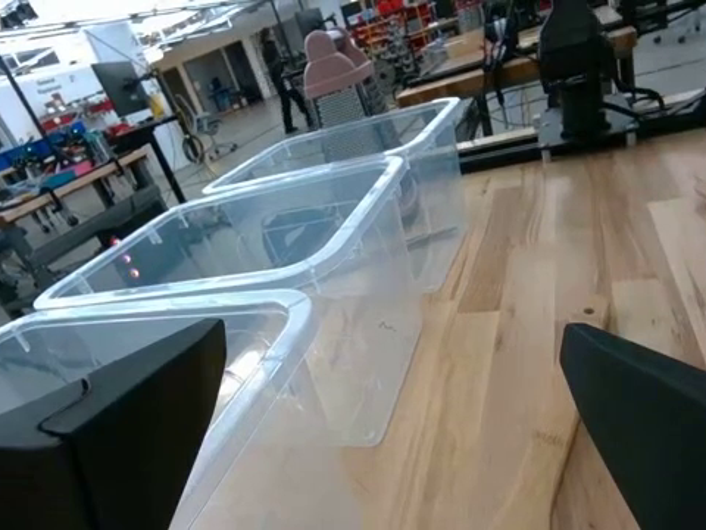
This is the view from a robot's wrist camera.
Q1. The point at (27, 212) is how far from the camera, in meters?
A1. 2.530 m.

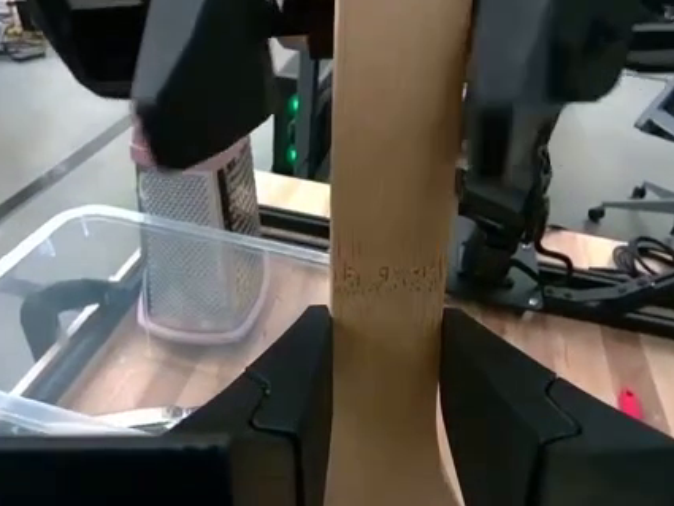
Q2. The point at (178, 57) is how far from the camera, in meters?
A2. 0.074 m.

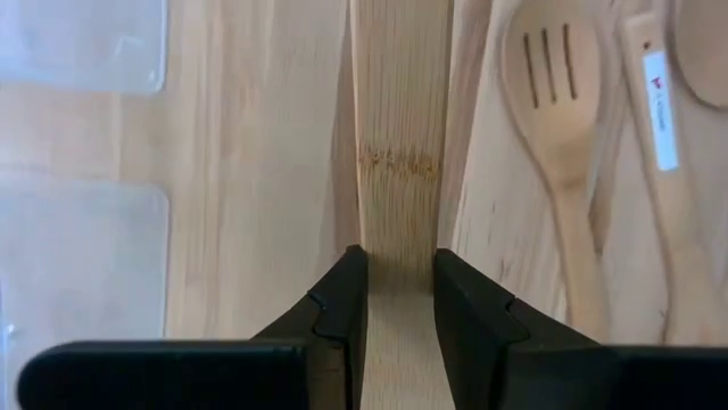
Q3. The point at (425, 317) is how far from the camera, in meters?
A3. 0.103 m.

